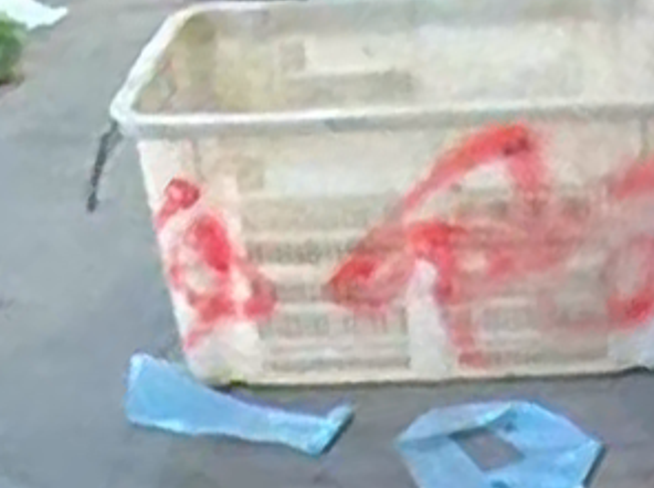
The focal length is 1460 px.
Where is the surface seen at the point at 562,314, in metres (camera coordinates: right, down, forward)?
(0.245, 0.073, 1.512)

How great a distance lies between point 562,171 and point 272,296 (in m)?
0.334

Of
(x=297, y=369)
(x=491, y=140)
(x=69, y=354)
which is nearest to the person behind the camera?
(x=491, y=140)

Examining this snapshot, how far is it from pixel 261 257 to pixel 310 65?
32.3 centimetres

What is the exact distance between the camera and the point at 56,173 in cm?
218.5

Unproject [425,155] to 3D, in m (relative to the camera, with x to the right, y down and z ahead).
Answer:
(0.096, -0.086, 1.426)

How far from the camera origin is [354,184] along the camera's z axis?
1465 mm

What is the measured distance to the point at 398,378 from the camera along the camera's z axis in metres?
1.586

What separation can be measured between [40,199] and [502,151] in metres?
0.976

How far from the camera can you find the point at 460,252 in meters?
1.495

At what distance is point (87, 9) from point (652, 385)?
167.0 centimetres

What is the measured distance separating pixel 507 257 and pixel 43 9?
1.658 m

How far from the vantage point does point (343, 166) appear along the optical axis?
1.453 metres

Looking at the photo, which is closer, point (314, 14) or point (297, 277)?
point (297, 277)

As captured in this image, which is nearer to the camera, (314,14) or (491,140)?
(491,140)

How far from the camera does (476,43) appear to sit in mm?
1672

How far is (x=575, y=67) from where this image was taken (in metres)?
1.677

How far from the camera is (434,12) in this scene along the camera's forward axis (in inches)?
64.98

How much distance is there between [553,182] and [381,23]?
1.157ft

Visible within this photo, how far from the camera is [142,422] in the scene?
1.551 metres

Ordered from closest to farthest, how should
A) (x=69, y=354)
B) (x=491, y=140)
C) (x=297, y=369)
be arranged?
(x=491, y=140)
(x=297, y=369)
(x=69, y=354)

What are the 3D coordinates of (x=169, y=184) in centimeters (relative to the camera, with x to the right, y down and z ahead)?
(-15.8, -6.0, 148.6)

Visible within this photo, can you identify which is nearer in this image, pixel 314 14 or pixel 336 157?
pixel 336 157
